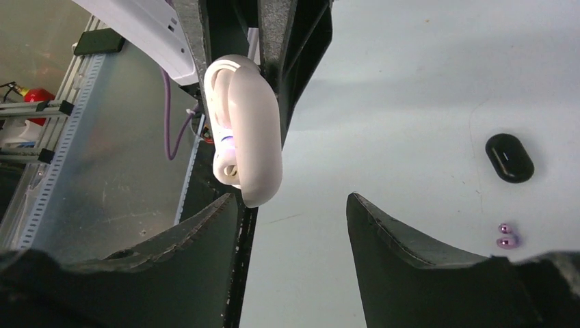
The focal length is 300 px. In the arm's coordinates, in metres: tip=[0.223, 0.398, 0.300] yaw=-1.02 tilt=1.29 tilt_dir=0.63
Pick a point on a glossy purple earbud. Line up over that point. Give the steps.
Glossy purple earbud: pixel (508, 242)
Going straight down, the gripper lands at: (291, 198)
Gap right in the image ≈ 0.191 m
Gap up in the image ≈ 0.005 m, after correcting for the viewing angle (in raw pixels, the point is below the landing spot)
Image right, in the arm's axes = (cos(yaw), sin(yaw)) = (cos(-1.02), sin(-1.02)) = (0.523, -0.852)
Image up, in the arm's axes = (-sin(yaw), cos(yaw)) = (0.852, 0.523)
Move = gap right × image right + gap up × image up = 0.191 × (0.523, -0.852) + 0.005 × (0.852, 0.523) = (0.104, -0.160) m
New position = tip + move = (0.223, 0.398) + (0.104, -0.160) = (0.327, 0.238) m
Distance to move = √(0.104² + (-0.160)²) = 0.191 m
Lined up before moving (within 0.02 m)? 0.191 ≥ 0.02, so no
